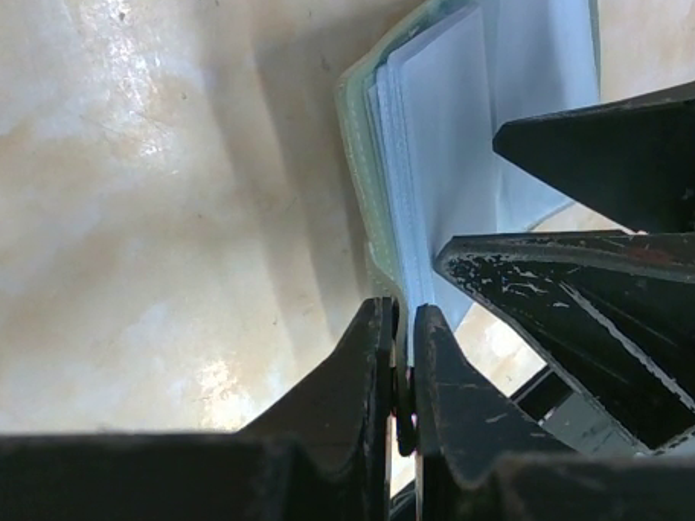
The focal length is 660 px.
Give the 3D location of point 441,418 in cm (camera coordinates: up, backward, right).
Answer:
(-2.0, -8.2, 1.2)

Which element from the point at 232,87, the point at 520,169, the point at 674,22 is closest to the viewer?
the point at 232,87

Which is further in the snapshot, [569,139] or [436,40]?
[569,139]

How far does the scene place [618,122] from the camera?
0.204 m

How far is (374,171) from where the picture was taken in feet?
0.555

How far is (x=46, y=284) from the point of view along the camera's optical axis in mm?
150

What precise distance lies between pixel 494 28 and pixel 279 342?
0.401 ft

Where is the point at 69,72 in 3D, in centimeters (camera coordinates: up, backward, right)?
(3.9, -13.8, -5.7)

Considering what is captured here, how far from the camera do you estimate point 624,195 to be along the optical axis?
0.220 m

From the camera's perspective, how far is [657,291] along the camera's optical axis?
0.512 ft

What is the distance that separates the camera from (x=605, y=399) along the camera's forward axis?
0.177 m

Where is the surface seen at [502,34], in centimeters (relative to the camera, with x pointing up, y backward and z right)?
(7.6, -21.5, 5.2)

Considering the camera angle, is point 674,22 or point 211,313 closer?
point 211,313

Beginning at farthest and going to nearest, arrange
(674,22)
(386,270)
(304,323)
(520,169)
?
(674,22)
(520,169)
(304,323)
(386,270)

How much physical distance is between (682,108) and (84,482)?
20.6cm

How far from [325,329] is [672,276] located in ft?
0.355

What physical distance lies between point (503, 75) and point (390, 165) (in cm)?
7.9

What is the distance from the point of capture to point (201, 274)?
17.5cm

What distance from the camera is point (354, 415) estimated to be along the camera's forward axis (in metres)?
0.084

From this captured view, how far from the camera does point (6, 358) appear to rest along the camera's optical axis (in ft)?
0.491

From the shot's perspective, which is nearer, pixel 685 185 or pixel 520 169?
pixel 685 185

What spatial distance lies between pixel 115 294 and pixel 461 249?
0.291 feet

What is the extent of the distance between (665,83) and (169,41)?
26.7 cm
